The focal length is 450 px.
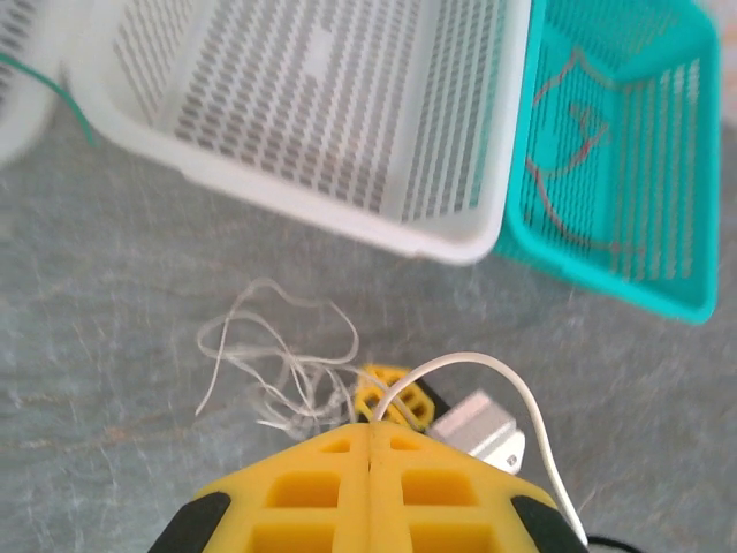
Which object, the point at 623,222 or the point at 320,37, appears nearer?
the point at 320,37

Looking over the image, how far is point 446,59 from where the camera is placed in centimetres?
39.8

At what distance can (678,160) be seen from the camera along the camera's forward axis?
475mm

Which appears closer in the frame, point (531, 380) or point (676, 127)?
point (531, 380)

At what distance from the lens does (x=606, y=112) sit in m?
0.551

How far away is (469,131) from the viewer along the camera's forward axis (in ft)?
1.144

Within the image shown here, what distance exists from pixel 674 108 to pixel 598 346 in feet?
0.904

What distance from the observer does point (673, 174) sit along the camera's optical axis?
47.5cm

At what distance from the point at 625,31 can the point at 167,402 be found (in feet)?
1.974

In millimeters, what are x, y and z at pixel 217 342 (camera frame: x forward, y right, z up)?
(321, -104, -46)

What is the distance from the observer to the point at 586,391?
48.0 centimetres

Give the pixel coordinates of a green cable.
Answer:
(52, 86)

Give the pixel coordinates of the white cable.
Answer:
(302, 385)

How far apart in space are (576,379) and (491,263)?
6.32 inches

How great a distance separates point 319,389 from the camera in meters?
0.350

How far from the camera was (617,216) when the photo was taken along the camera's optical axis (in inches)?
20.02

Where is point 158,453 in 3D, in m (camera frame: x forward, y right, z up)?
(0.296, -0.135, -0.116)

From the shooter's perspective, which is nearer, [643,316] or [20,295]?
[20,295]

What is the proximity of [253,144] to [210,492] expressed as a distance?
31.5cm
